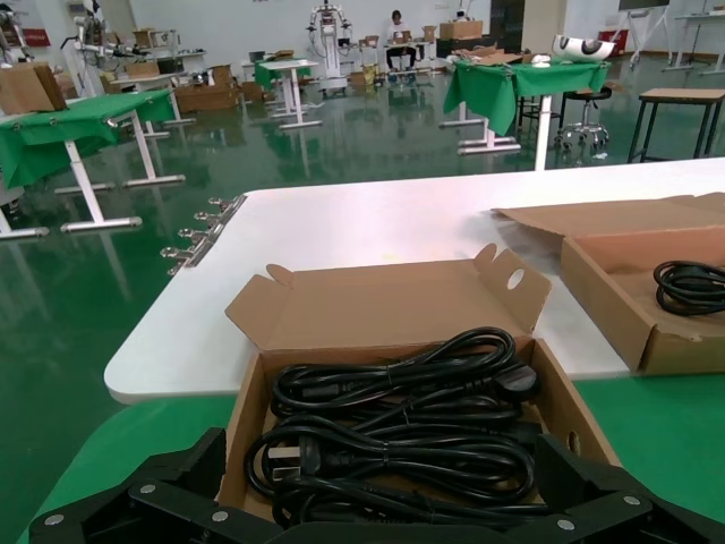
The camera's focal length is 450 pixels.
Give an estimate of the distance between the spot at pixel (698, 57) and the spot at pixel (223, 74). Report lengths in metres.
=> 5.790
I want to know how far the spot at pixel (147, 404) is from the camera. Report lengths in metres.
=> 0.393
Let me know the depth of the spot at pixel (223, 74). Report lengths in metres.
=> 5.875
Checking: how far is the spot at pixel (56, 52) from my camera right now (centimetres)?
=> 504.6
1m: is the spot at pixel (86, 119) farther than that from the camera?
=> Yes
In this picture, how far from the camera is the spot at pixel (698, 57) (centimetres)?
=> 509.9
